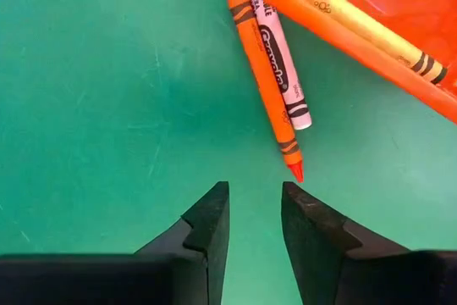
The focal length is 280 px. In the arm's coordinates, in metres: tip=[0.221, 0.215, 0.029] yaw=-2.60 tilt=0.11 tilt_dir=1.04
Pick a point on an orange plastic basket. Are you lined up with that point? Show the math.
Orange plastic basket: at (451, 32)
Going straight down, the gripper lands at: (261, 161)
Gap right in the image ≈ 0.073 m
Gap up in the image ≈ 0.060 m
Image right, in the arm's axes = (cos(yaw), sin(yaw)) = (cos(-2.60), sin(-2.60)) = (-0.857, -0.516)
Image up, in the arm's axes = (-sin(yaw), cos(yaw)) = (0.516, -0.857)
Move = gap right × image right + gap up × image up = 0.073 × (-0.857, -0.516) + 0.060 × (0.516, -0.857) = (-0.032, -0.089) m
New position = tip + move = (0.221, 0.215) + (-0.032, -0.089) = (0.189, 0.126) m
Distance to move = √((-0.032)² + (-0.089)²) = 0.095 m
Lined up (within 0.02 m)? 0.095 ≥ 0.02, so no
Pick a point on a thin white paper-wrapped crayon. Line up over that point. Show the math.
Thin white paper-wrapped crayon: at (271, 28)
Going straight down, the gripper lands at: (261, 161)
Gap right in the image ≈ 0.001 m
Gap up in the image ≈ 0.061 m
Image right, in the arm's axes = (cos(yaw), sin(yaw)) = (cos(-2.60), sin(-2.60)) = (-0.857, -0.516)
Image up, in the arm's axes = (-sin(yaw), cos(yaw)) = (0.516, -0.857)
Move = gap right × image right + gap up × image up = 0.001 × (-0.857, -0.516) + 0.061 × (0.516, -0.857) = (0.031, -0.053) m
New position = tip + move = (0.221, 0.215) + (0.031, -0.053) = (0.252, 0.162) m
Distance to move = √(0.031² + (-0.053)²) = 0.061 m
Lined up already (within 0.02 m)? 0.061 ≥ 0.02, so no
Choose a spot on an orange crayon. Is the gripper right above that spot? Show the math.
Orange crayon: at (295, 165)
Going straight down, the gripper lands at: (261, 161)
Gap right in the image ≈ 0.017 m
Gap up in the image ≈ 0.000 m
Image right, in the arm's axes = (cos(yaw), sin(yaw)) = (cos(-2.60), sin(-2.60)) = (-0.857, -0.516)
Image up, in the arm's axes = (-sin(yaw), cos(yaw)) = (0.516, -0.857)
Move = gap right × image right + gap up × image up = 0.017 × (-0.857, -0.516) + 0.000 × (0.516, -0.857) = (-0.015, -0.009) m
New position = tip + move = (0.221, 0.215) + (-0.015, -0.009) = (0.206, 0.206) m
Distance to move = √((-0.015)² + (-0.009)²) = 0.017 m
Lined up (within 0.02 m)? 0.017 < 0.02, so yes
